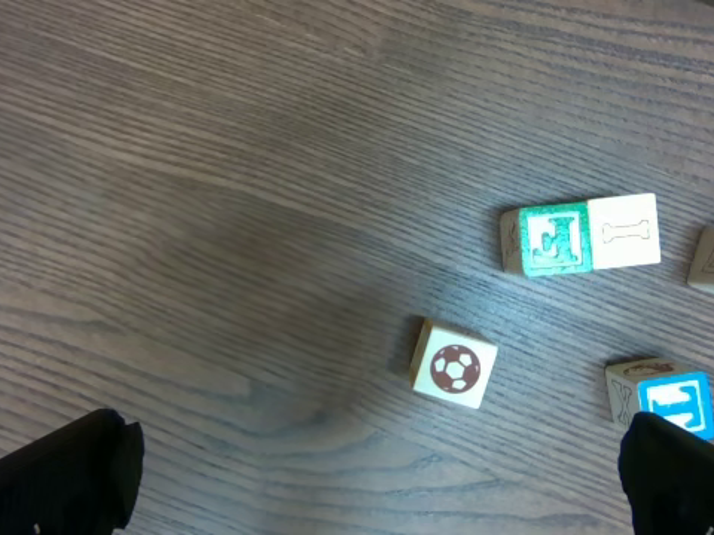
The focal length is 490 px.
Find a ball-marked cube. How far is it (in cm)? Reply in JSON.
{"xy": [452, 364], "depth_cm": 21.1}
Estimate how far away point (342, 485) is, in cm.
24.3
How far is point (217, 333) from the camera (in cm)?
24.2
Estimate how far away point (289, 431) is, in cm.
24.3
